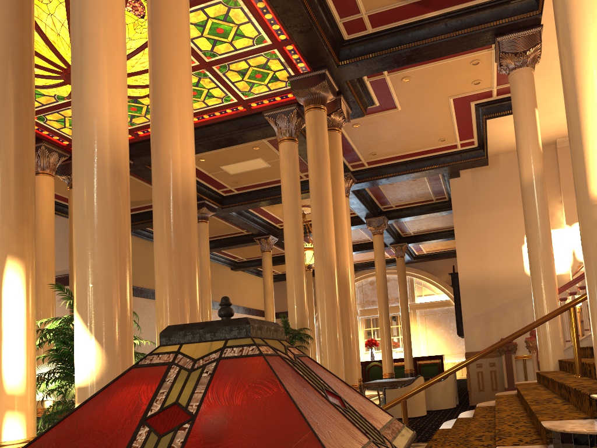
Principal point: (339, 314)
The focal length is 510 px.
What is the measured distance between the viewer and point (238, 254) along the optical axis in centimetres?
2110

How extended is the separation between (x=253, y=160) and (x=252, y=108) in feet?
7.97

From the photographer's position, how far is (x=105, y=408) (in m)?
0.41

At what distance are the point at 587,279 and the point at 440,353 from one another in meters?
21.1

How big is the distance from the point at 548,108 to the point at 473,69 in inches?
111

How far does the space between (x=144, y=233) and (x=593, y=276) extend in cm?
1581

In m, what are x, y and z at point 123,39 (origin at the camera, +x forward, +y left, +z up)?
(3.50, 1.51, 1.90)

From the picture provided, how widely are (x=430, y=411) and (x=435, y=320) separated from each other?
1246cm

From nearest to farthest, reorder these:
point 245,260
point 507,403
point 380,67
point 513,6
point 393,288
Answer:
point 507,403 < point 513,6 < point 380,67 < point 245,260 < point 393,288

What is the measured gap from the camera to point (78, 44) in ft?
10.9

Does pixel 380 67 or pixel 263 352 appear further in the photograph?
pixel 380 67

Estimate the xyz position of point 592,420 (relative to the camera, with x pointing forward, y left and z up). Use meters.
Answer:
(3.08, -1.55, -0.65)

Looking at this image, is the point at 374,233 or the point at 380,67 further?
the point at 374,233

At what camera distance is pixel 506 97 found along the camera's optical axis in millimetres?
9888

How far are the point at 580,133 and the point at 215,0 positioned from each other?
563 centimetres

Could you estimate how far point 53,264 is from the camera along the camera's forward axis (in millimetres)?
9680

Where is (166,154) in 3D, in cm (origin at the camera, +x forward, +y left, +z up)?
(407, 140, 128)

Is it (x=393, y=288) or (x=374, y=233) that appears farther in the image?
(x=393, y=288)

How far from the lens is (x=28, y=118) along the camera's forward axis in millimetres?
3690

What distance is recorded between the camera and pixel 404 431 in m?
0.55

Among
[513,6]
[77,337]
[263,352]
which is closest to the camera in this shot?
[263,352]

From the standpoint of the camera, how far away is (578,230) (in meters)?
12.1

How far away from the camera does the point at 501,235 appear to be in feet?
42.1
